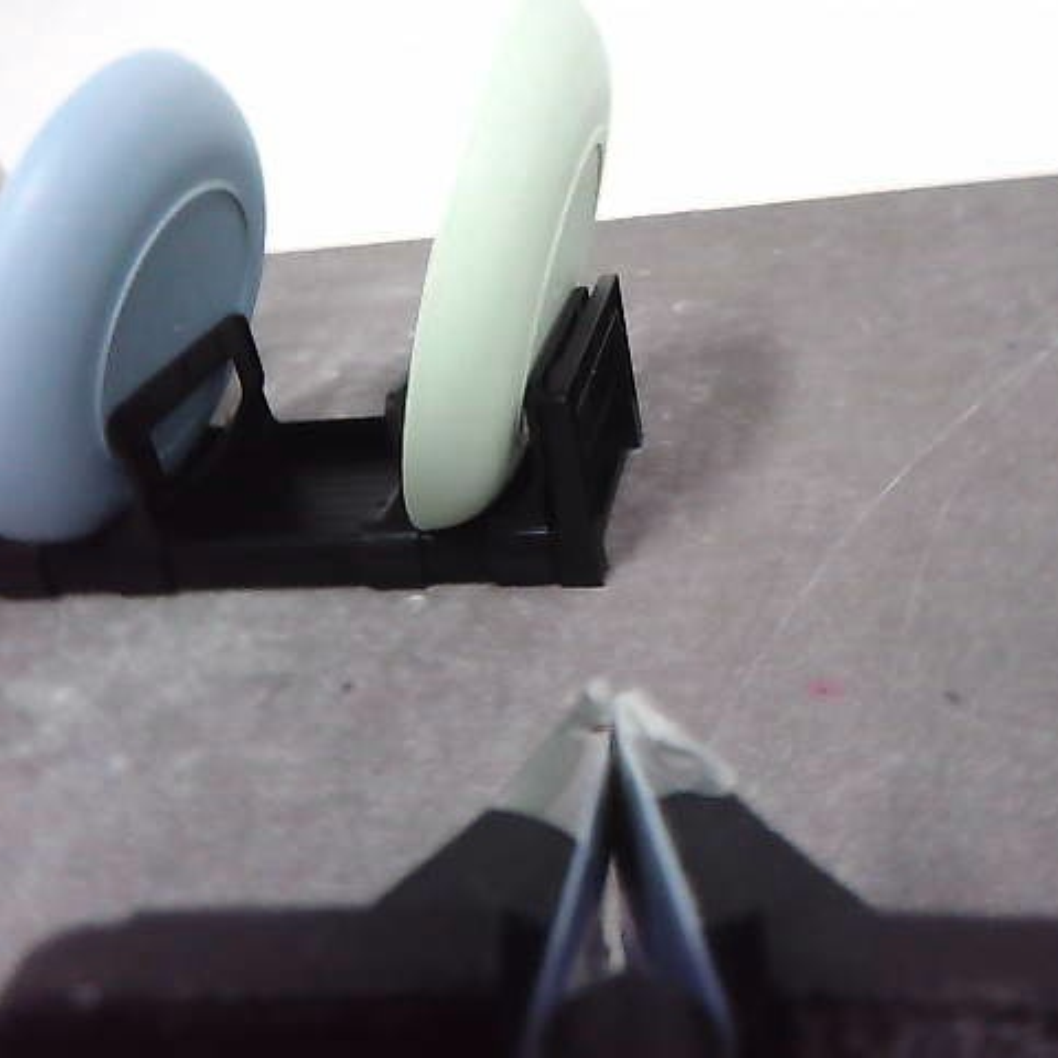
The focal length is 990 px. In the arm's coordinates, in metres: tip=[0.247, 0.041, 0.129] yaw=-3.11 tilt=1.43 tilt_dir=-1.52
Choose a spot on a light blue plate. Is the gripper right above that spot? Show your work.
Light blue plate: pixel (102, 285)
Going straight down, the gripper lands: below the image
Gap right in the image ≈ -0.168 m
Gap up in the image ≈ 0.225 m
Image right, in the arm's axes = (cos(yaw), sin(yaw)) = (cos(-3.11), sin(-3.11)) = (-1.000, -0.032)
Image up, in the arm's axes = (-sin(yaw), cos(yaw)) = (0.032, -1.000)
Move = gap right × image right + gap up × image up = -0.168 × (-1.000, -0.032) + 0.225 × (0.032, -1.000) = (0.175, -0.220) m
Goal = tip + move = (0.247, 0.041) + (0.175, -0.220) = (0.422, -0.179) m
Length of the move = √(0.175² + (-0.220)²) = 0.281 m
Lined up (within 0.02 m)? 0.281 ≥ 0.02, so no
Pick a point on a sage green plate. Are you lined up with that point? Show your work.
Sage green plate: pixel (512, 267)
Going straight down, the gripper lands: below the image
Gap right in the image ≈ -0.027 m
Gap up in the image ≈ 0.186 m
Image right, in the arm's axes = (cos(yaw), sin(yaw)) = (cos(-3.11), sin(-3.11)) = (-1.000, -0.032)
Image up, in the arm's axes = (-sin(yaw), cos(yaw)) = (0.032, -1.000)
Move = gap right × image right + gap up × image up = -0.027 × (-1.000, -0.032) + 0.186 × (0.032, -1.000) = (0.033, -0.185) m
Goal = tip + move = (0.247, 0.041) + (0.033, -0.185) = (0.280, -0.144) m
Length of the move = √(0.033² + (-0.185)²) = 0.188 m
Lined up (within 0.02 m)? 0.188 ≥ 0.02, so no
